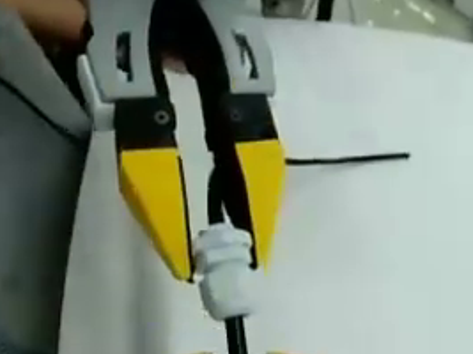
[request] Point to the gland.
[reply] [225, 264]
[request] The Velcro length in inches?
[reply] not found
